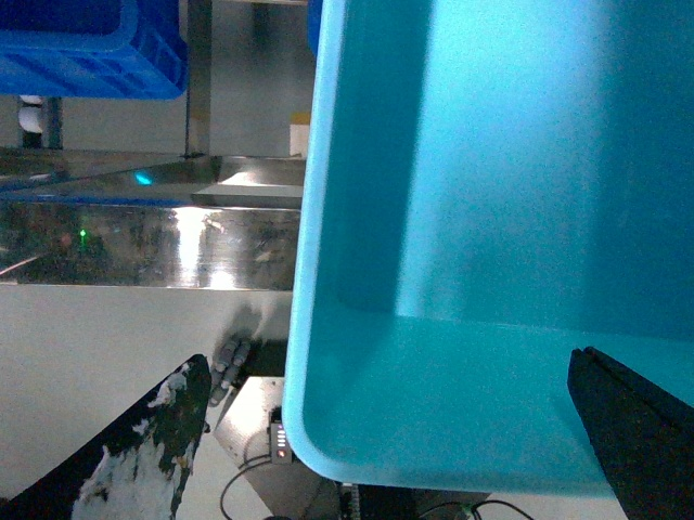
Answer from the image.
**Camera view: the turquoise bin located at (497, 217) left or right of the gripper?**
Right.

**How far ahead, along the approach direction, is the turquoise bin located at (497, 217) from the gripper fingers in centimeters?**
~10.6 centimeters.

